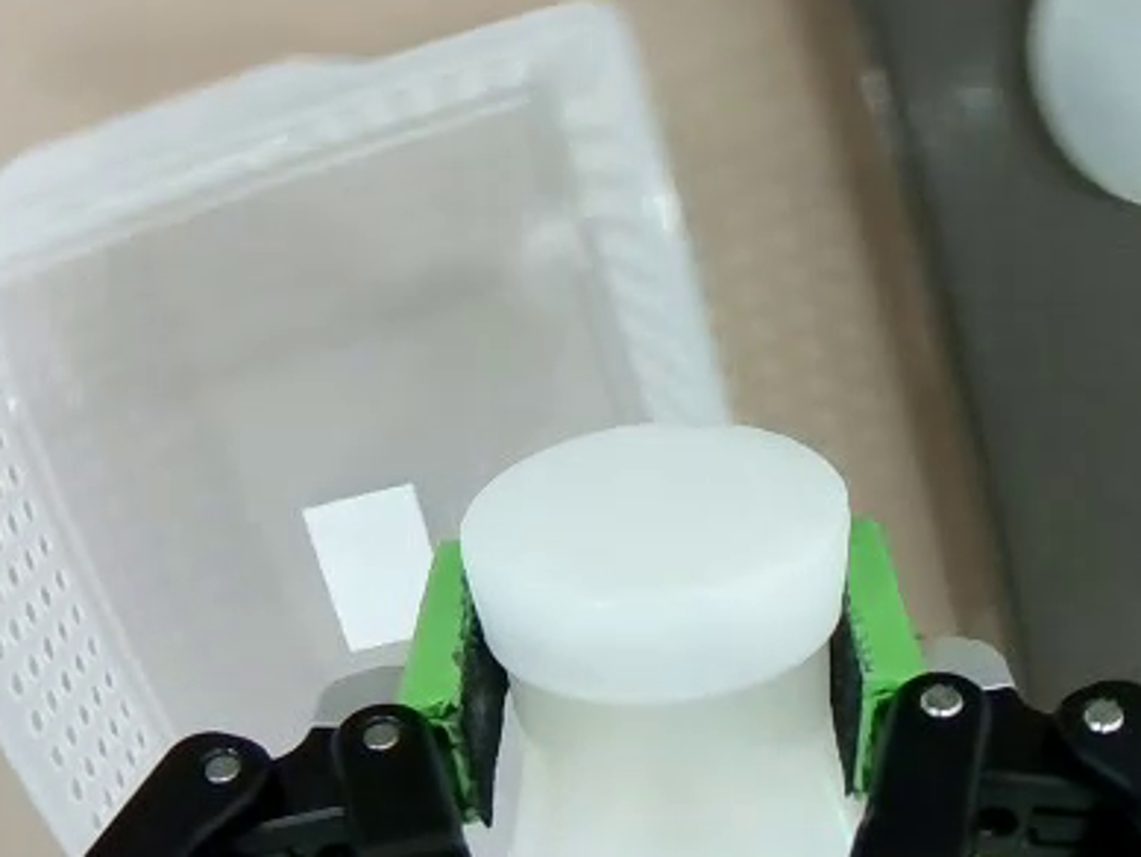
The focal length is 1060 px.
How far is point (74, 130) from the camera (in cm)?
28.6
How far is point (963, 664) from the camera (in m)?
0.121
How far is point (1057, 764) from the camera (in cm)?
9.6
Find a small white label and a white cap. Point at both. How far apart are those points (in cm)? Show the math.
Small white label: pixel (371, 544), depth ≈ 31.9 cm
White cap: pixel (652, 564), depth ≈ 12.4 cm
Gap across the image ≈ 9.2 cm
Depth gap = 31.9 - 12.4 = 19.5 cm
Straight-line distance = √(gap across the image² + depth gap²) = √(9.2² + 19.5²) = 21.6 cm
